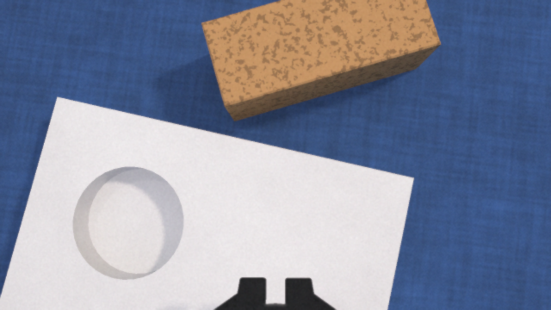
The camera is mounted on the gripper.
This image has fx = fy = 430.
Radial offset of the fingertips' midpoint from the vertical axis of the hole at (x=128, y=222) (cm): 7.4
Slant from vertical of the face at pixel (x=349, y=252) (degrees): 90
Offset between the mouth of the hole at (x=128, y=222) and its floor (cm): 1.6
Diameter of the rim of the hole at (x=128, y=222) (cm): 5.3
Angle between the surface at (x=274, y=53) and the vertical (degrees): 90
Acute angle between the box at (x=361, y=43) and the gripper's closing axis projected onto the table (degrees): 16
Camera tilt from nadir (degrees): 6
